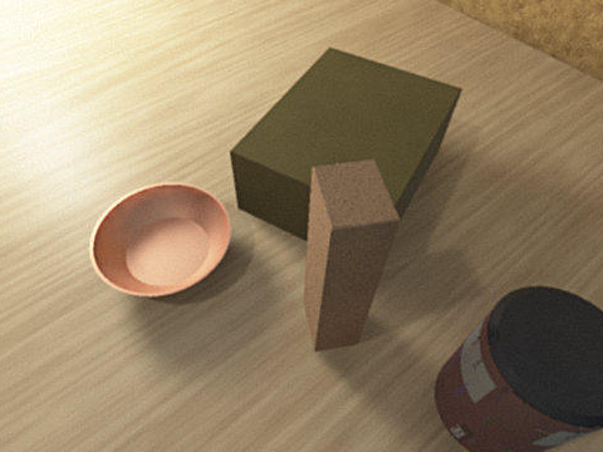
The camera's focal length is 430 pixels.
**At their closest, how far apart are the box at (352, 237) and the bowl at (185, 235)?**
0.069 meters

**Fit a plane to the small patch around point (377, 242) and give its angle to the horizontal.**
90°

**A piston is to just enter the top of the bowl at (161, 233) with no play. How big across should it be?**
0.111 meters

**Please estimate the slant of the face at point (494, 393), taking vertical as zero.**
0°

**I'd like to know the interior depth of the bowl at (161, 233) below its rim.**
0.024 meters

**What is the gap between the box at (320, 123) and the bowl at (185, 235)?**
0.020 meters

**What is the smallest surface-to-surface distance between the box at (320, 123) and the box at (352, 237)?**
0.032 meters

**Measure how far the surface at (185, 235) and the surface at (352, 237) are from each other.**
0.213 meters

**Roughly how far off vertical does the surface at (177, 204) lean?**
45°

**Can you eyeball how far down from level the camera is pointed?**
53°

